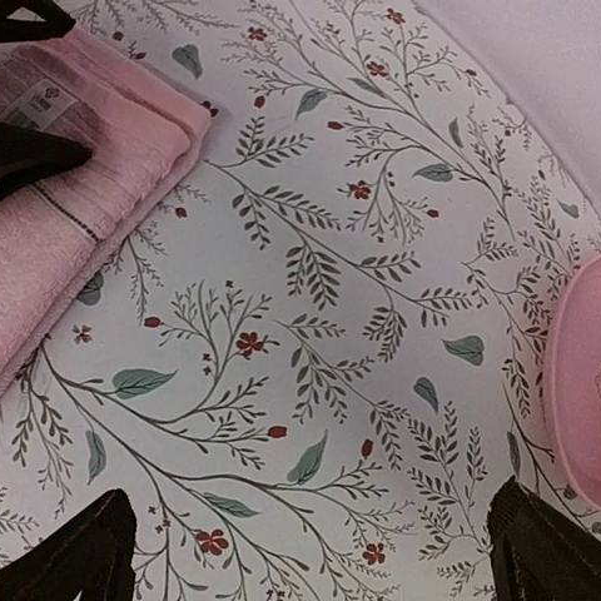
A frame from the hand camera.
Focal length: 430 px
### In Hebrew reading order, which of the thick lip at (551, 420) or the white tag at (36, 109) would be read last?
The white tag

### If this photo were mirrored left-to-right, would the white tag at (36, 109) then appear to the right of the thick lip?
Yes

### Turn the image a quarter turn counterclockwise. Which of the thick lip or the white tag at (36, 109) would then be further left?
The white tag

